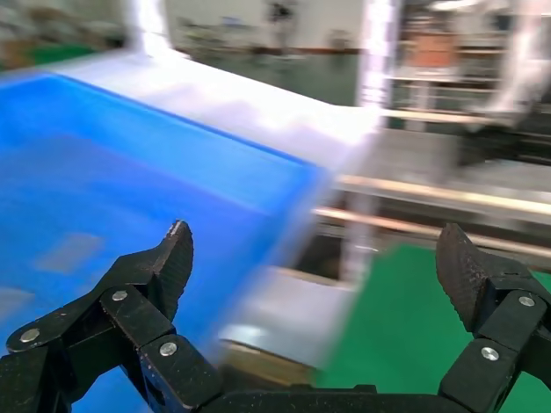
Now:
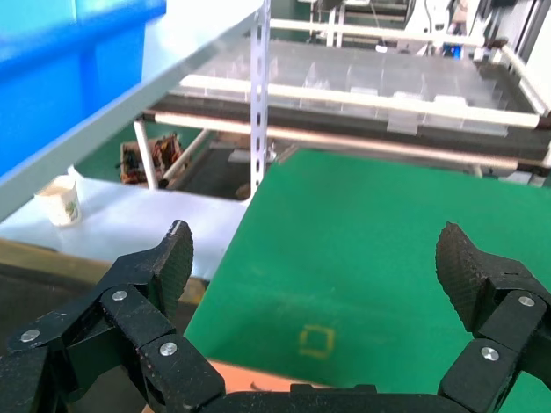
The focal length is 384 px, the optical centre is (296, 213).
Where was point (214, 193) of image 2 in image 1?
[306, 267]
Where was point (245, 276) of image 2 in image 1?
[358, 372]
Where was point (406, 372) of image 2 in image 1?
out of view
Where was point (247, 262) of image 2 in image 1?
[359, 357]
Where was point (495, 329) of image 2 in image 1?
on the gripper
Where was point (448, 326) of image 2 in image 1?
out of view
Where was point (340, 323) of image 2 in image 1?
out of view
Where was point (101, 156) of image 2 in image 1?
hidden
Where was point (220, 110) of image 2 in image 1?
[321, 197]
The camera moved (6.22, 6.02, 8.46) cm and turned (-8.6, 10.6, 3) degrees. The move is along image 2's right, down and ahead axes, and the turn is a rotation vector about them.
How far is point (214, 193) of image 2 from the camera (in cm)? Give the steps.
Same point in image 1: (306, 267)
Lens distortion: small
Without the rotation = (306, 267) rotated by (8.6, -10.6, -3) degrees = (236, 210)
Shift in x = 236 - 214 = 22 px
Pixels from centre = 236 - 296 = -60 px
Depth = (focal length * move right - pixels from centre * move ahead) / shift = (384 * 6.22 - (-60) * 8.46) / 22 = (2388.48 - (-507.6)) / 22 = 2896.08 / 22 = 131.6 cm
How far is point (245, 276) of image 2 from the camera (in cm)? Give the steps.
Same point in image 1: (358, 372)
Lens distortion: small
Without the rotation = (358, 372) rotated by (8.6, -10.6, -3) degrees = (291, 305)
Shift in x = 291 - 245 = 46 px
Pixels from centre = 291 - 296 = -5 px
Depth = (focal length * move right - pixels from centre * move ahead) / shift = (384 * 6.22 - (-5) * 8.46) / 46 = (2388.48 - (-42.3)) / 46 = 2430.78 / 46 = 52.8 cm
